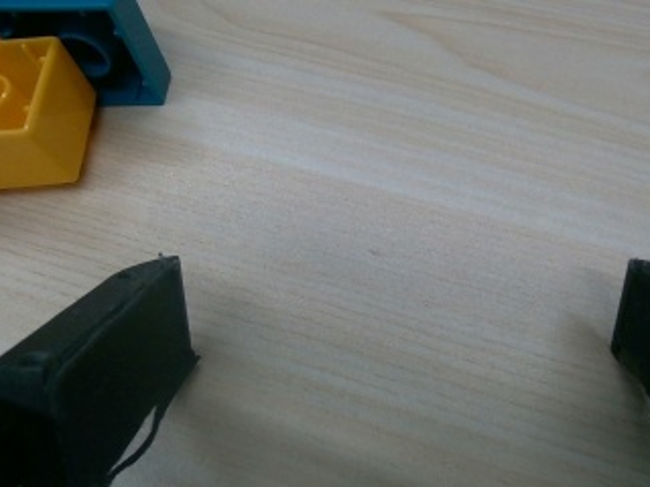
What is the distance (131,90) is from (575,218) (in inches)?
5.01

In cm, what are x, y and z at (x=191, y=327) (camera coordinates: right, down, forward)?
(-2.9, 1.9, 10.1)

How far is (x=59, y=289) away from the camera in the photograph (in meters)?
0.108

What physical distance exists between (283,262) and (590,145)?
0.090 metres

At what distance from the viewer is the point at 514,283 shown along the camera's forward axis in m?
0.100

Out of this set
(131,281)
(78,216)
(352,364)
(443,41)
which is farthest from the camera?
(443,41)

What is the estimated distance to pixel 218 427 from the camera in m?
0.092

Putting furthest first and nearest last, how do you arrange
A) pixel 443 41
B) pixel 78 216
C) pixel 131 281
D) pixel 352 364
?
pixel 443 41, pixel 78 216, pixel 352 364, pixel 131 281

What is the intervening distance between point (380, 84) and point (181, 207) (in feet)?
0.223

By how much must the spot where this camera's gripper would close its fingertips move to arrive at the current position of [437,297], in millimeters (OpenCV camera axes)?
(8, 6, -11)

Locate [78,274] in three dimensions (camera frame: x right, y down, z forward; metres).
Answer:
(-0.059, 0.008, 0.110)

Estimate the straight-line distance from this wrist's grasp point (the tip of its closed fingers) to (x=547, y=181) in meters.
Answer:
0.047

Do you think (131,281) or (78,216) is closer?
(131,281)

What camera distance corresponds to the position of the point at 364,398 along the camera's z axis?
9.2 centimetres

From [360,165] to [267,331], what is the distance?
0.165 ft

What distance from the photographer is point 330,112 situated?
0.128 meters

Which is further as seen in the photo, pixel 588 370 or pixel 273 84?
pixel 273 84

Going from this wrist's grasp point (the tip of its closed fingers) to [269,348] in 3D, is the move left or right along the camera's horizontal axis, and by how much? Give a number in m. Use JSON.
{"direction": "left", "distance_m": 0.030}

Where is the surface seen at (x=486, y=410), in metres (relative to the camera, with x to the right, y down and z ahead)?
(0.033, 0.035, 0.088)

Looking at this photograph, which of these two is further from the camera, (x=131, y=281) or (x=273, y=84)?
(x=273, y=84)

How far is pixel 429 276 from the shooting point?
10.3 cm

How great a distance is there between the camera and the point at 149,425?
0.092 metres

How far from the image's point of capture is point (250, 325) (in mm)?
101

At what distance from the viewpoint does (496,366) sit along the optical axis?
9.2 cm

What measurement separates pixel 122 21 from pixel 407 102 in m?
0.076

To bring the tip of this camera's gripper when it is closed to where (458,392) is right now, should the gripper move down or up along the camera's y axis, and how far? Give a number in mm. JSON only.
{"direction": "down", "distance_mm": 25}

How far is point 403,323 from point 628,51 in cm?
11.7
